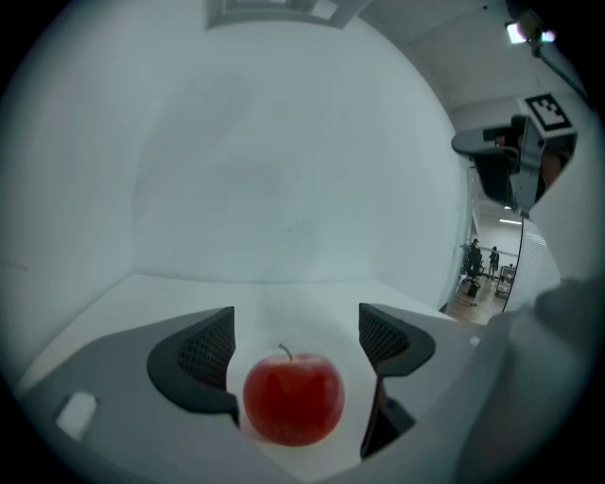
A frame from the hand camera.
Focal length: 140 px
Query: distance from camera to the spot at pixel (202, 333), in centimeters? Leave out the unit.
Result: 4.4
